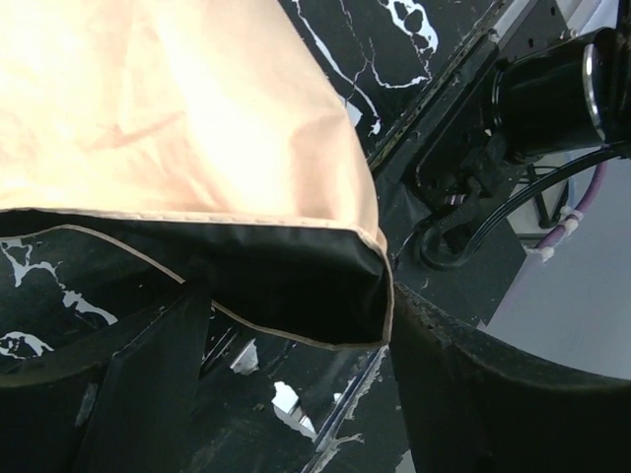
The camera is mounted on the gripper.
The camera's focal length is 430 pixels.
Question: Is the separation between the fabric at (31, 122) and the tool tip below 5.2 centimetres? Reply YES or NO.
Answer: NO

